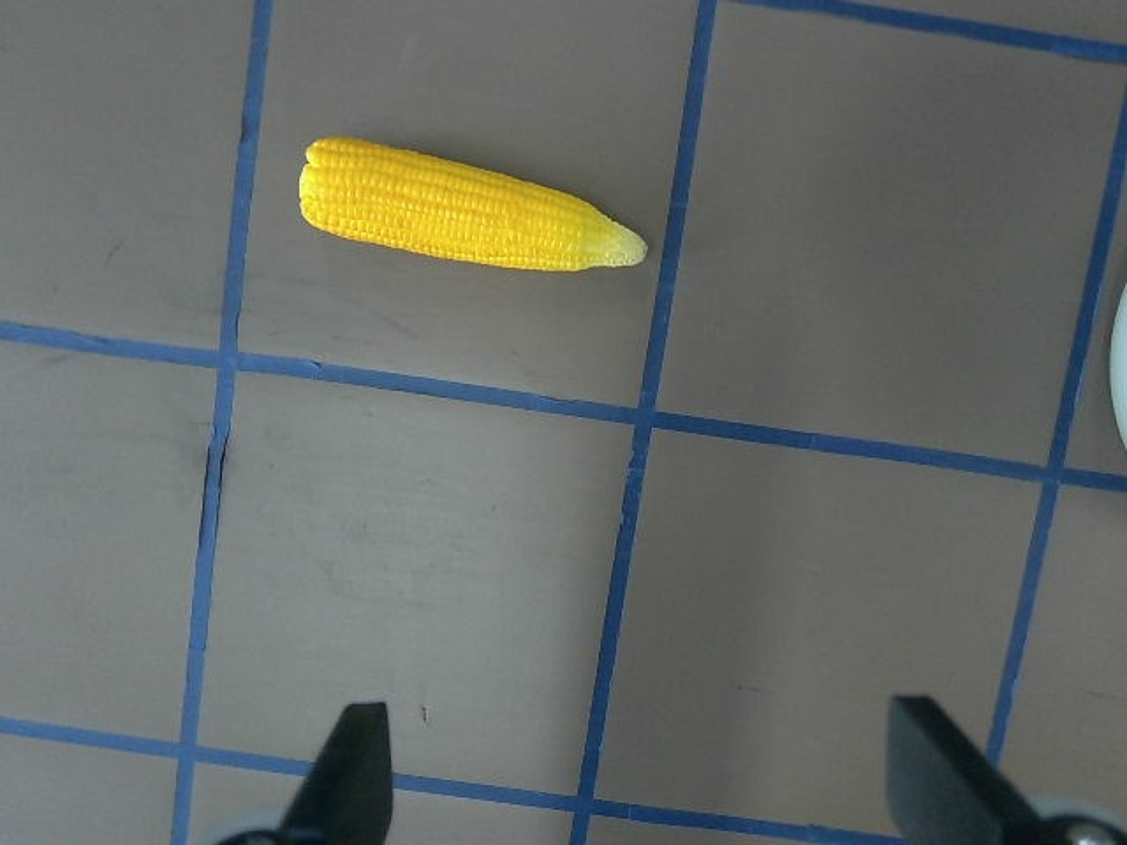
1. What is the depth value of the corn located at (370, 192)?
Depth: 41.4 cm.
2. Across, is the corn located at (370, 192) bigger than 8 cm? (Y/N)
N
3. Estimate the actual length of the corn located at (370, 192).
Approximately 18.3 cm.
